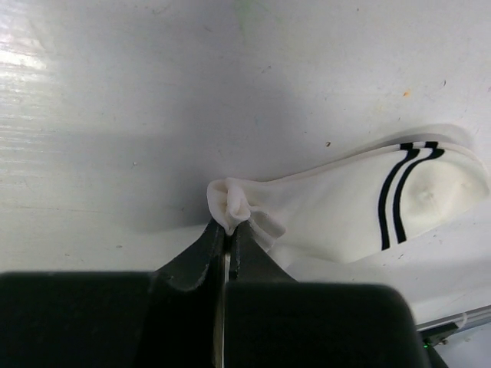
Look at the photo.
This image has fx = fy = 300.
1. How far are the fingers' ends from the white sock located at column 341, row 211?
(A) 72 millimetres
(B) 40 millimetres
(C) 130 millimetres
A
